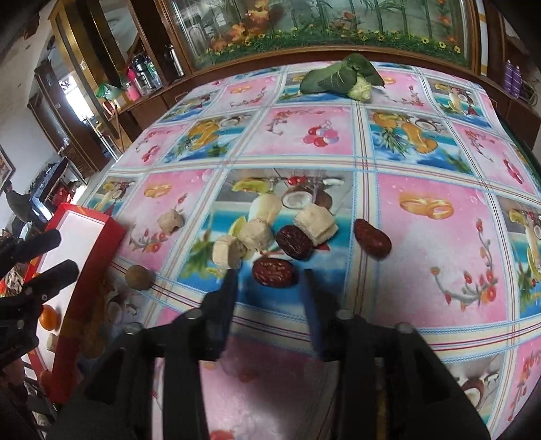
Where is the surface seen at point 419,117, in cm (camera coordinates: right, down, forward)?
(21.4, -14.9, 20.8)

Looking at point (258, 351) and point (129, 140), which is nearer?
point (258, 351)

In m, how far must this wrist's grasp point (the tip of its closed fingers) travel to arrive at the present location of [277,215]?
0.056

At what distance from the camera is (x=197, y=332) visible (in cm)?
7.1

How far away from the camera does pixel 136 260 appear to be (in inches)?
6.96

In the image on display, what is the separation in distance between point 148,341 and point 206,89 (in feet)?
1.895

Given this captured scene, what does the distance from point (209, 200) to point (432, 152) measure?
9.68 inches

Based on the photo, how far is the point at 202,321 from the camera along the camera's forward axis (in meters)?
0.074

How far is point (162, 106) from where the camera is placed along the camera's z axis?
1.158 meters

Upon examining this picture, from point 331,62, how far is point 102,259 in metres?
0.527

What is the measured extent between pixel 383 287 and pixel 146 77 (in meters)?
1.955

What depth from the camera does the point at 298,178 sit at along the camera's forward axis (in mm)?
183

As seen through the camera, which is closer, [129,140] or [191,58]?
[191,58]

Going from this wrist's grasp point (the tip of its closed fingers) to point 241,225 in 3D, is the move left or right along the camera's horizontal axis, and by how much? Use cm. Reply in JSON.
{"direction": "left", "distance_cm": 2.3}

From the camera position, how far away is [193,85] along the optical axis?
1.133m

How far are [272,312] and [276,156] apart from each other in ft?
0.506

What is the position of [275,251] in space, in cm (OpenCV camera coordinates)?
(0.5, 2.0, 14.7)

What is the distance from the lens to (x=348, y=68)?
0.761 feet

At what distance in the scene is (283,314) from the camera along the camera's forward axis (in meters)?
0.119

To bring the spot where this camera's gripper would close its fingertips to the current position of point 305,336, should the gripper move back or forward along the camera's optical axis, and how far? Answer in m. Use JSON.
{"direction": "back", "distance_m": 0.021}

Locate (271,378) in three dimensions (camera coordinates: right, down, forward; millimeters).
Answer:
(2, 90, 96)

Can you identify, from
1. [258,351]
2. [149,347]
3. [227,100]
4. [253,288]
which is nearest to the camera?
[149,347]

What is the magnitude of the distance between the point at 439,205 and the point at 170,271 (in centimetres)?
23.3

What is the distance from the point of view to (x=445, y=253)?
108 mm

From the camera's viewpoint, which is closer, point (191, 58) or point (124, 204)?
point (124, 204)

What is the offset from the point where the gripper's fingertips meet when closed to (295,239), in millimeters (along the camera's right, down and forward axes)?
(16, -26, 2)

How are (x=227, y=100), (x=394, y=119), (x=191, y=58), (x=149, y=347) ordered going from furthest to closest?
(x=191, y=58), (x=227, y=100), (x=394, y=119), (x=149, y=347)
